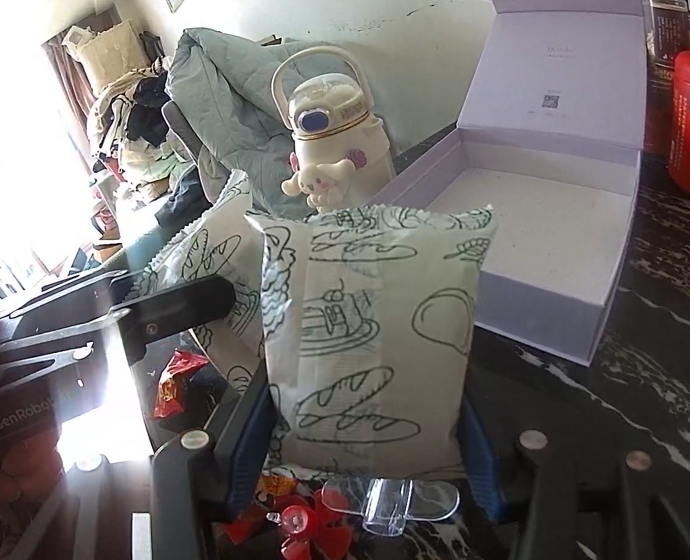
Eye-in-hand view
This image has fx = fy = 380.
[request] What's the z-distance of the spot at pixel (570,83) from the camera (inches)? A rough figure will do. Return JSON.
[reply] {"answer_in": 13}
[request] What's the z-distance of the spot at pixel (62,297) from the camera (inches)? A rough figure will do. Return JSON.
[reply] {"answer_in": 6}
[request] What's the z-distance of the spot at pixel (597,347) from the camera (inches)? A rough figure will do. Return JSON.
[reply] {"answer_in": 9}
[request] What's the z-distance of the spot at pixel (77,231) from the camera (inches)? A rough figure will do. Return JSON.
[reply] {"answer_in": 112}
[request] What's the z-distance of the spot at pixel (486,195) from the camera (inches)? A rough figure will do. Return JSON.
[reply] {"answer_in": 15}
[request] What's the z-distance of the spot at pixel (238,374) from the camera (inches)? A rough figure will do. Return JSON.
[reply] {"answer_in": 6}
